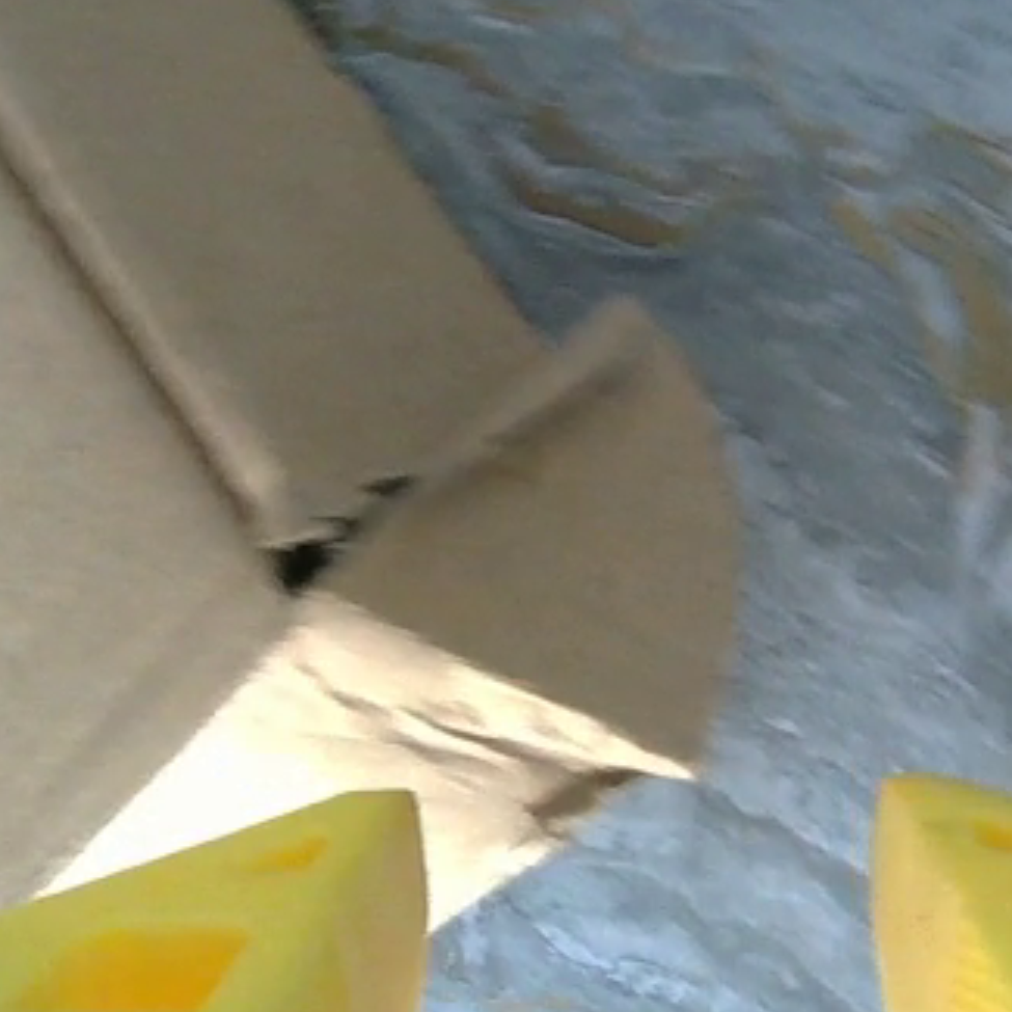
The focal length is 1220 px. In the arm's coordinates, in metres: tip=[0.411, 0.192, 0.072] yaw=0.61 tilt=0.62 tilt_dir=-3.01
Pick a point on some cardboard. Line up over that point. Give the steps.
Cardboard: at (54, 300)
Spot straight below the gripper: (897, 621)
Error right in the image ~ -0.068 m
Error up in the image ~ 0.039 m
Image right, in the arm's axes = (cos(yaw), sin(yaw)) = (cos(0.61), sin(0.61)) = (0.820, 0.573)
Image up, in the arm's axes = (-sin(yaw), cos(yaw)) = (-0.573, 0.820)
Move = error right * image right + error up * image up = -0.068 * (0.820, 0.573) + 0.039 * (-0.573, 0.820) = (-0.078, -0.007) m
New position = tip + move = (0.411, 0.192) + (-0.078, -0.007) = (0.333, 0.185) m
Distance to move = sqrt((-0.078)**2 + (-0.007)**2) = 0.078 m
Already lined up (within 0.02 m)? 0.078 >= 0.02, so no
